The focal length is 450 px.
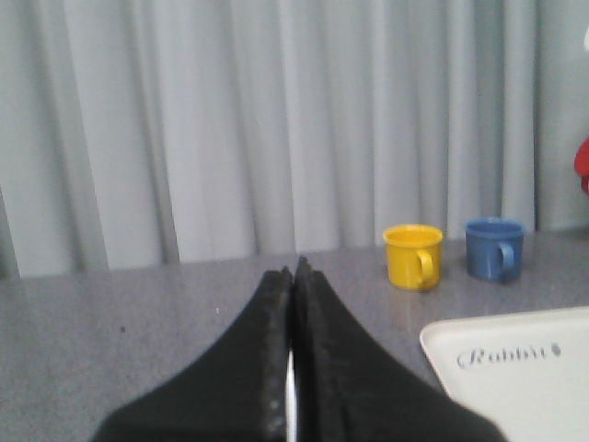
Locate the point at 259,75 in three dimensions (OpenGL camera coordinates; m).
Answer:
(-0.056, 0.196, -0.712)

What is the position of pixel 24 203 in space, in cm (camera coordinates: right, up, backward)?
(-43.8, -0.4, -73.7)

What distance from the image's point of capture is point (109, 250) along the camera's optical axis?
0.76 m

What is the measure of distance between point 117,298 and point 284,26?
472mm

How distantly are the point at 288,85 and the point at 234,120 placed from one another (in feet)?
0.34

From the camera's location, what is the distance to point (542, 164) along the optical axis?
757mm

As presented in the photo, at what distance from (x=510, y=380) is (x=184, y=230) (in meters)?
0.53

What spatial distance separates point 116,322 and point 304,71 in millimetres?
449

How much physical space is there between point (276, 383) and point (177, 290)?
62.9cm

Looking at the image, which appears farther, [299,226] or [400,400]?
[299,226]

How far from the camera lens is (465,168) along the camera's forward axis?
740 millimetres

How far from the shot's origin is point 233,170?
0.73m

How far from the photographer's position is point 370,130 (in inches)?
29.07

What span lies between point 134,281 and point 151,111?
27.0cm

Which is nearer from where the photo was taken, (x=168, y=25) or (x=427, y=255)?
(x=427, y=255)

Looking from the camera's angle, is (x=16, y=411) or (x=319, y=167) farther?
(x=319, y=167)

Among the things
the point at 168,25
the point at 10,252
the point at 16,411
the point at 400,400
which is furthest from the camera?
the point at 10,252

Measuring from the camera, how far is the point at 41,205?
2.421ft

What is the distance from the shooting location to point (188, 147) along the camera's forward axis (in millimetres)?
720

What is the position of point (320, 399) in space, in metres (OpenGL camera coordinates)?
(0.004, -0.032, -0.072)

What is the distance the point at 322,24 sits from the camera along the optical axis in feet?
2.29

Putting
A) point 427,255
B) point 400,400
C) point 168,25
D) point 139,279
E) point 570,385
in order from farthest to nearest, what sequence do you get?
point 139,279
point 168,25
point 427,255
point 570,385
point 400,400

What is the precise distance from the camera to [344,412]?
61 millimetres
